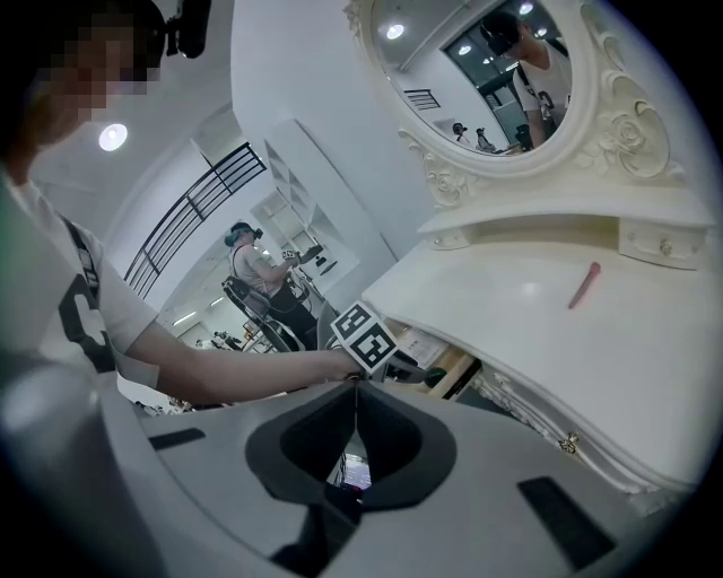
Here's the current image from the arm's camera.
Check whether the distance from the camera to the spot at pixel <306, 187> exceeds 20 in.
Yes
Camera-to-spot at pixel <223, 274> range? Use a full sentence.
The spot at pixel <223, 274> sits 137.1 in from the camera.
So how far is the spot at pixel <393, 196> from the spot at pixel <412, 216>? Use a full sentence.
The distance of the spot at pixel <393, 196> from the spot at pixel <412, 216> is about 5.6 in.
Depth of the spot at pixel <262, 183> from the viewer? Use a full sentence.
Along the camera's viewing axis, the spot at pixel <262, 183> is 103.7 in out.
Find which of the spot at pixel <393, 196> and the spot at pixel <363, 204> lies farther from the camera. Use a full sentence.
Of the spot at pixel <393, 196> and the spot at pixel <363, 204>, the camera is farther from the spot at pixel <363, 204>.
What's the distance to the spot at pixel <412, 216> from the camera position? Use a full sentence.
The spot at pixel <412, 216> lies at roughly 30.7 in from the camera.
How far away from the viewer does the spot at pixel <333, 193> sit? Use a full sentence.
The spot at pixel <333, 193> lies at roughly 41.3 in from the camera.
